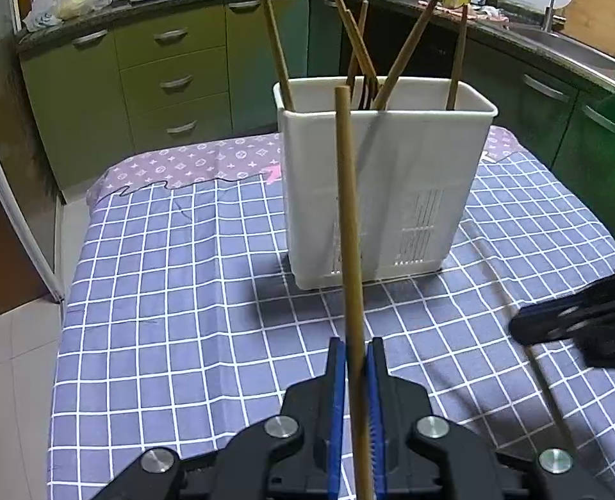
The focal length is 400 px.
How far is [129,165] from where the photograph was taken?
0.480m

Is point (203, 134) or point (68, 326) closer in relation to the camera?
point (68, 326)

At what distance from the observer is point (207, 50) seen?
1.487 m

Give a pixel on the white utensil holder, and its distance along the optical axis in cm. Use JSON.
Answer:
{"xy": [409, 192], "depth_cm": 26.5}

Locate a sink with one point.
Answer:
(580, 50)

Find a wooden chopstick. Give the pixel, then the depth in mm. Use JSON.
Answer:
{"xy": [348, 218], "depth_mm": 130}

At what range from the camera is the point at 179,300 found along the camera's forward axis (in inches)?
12.58

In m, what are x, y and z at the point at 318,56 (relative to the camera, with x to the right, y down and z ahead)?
(0.030, -0.883, 1.650)

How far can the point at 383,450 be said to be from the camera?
75 mm

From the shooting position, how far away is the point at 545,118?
2.592 ft

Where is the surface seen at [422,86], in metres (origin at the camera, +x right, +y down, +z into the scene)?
(0.083, -0.122, 0.268)

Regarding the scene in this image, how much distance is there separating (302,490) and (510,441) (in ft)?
0.742

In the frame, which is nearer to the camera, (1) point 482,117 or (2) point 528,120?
(1) point 482,117

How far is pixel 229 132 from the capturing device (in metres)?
1.830

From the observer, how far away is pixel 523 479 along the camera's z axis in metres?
0.063

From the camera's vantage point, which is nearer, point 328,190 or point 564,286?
point 328,190

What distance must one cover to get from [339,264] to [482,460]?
0.245 m

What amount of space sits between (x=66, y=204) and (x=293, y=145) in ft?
5.907

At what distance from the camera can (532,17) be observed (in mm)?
1115

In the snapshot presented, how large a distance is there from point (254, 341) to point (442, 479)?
0.783ft
